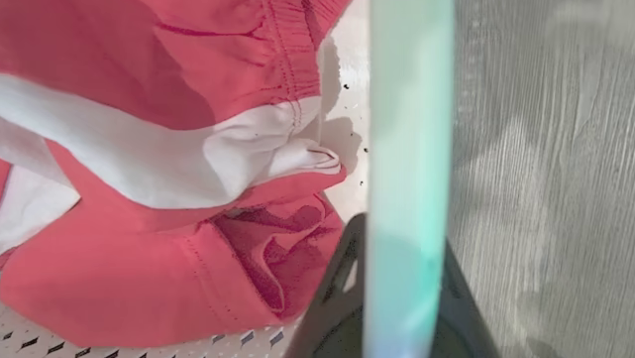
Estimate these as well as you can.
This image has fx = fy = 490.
Where along the depth axis is the surface at (182,156), counting from the camera?
[A] 37 cm
[B] 18 cm
[C] 26 cm
[D] 54 cm
[B] 18 cm
How much distance separates the camera from the surface at (111,189)?
[A] 35 cm
[B] 17 cm
[B] 17 cm
Does the surface at (284,293) appear closer to the camera than the surface at (122,130) in this picture?
[A] No
[B] Yes
[A] No
Quick one: depth of the surface at (134,179)?
[A] 8 cm
[B] 35 cm
[C] 4 cm
[D] 16 cm
[D] 16 cm
Distance of the surface at (176,351) from the lens?
[A] 9 cm
[B] 20 cm
[C] 4 cm
[B] 20 cm
